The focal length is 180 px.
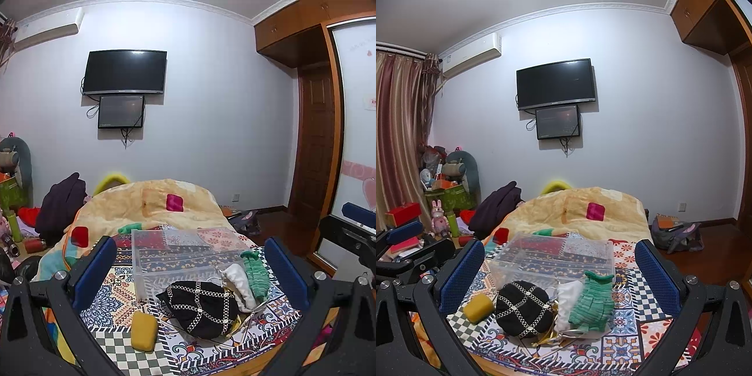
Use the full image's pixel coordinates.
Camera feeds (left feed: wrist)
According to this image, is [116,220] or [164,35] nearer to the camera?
[116,220]

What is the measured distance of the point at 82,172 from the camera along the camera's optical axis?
55.84 inches

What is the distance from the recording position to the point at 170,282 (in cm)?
28.4

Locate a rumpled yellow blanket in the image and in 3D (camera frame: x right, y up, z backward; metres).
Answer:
(161,199), at (-0.124, -0.053, -0.827)

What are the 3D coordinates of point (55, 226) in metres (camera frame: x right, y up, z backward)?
(-0.617, -0.178, -0.641)

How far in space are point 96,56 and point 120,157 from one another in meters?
0.99

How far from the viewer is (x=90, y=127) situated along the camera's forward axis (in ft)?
4.38

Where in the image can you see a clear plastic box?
[185, 257]

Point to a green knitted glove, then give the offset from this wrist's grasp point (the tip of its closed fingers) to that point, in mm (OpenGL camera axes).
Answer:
[255, 273], offset (116, -117, -140)

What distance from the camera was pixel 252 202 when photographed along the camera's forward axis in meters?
2.07

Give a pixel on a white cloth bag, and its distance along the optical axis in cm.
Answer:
(241, 284), 25.3 cm

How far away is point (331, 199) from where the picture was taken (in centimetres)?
98.5

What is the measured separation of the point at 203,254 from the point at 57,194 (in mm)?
783

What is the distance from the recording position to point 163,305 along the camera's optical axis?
10.80 inches

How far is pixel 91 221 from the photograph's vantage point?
26.21 inches

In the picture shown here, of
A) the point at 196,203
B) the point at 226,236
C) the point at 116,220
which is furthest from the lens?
the point at 196,203

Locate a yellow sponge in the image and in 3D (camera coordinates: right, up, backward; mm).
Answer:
[143, 329], at (-66, -206, -191)

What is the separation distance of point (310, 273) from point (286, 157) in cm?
237.4

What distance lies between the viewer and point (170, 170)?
5.458 feet

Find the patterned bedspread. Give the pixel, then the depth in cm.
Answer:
[121, 300], 26.7 cm

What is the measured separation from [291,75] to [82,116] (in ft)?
8.41

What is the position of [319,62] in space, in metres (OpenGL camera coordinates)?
(1.589, 1.531, -1.296)

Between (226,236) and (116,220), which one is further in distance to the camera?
(116,220)
